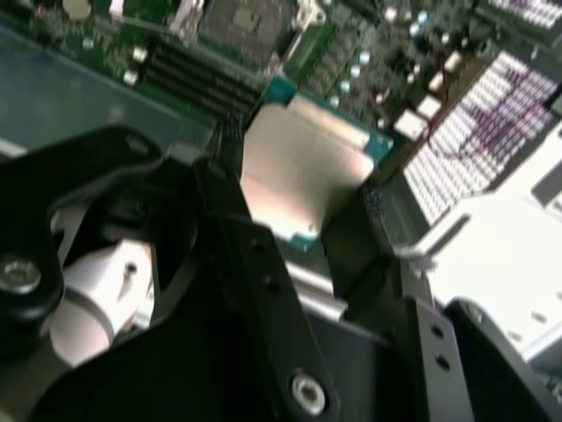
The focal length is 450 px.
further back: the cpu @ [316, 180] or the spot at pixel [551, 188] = spot at pixel [551, 188]
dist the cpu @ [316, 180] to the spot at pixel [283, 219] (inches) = 0.7
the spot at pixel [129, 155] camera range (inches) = 3.9
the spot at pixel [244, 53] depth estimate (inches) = 13.4
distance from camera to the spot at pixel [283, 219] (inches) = 6.1
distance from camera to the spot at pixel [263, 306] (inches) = 2.9
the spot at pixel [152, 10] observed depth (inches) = 12.7
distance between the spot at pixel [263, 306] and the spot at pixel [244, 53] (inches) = 11.9
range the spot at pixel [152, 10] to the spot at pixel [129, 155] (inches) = 10.6
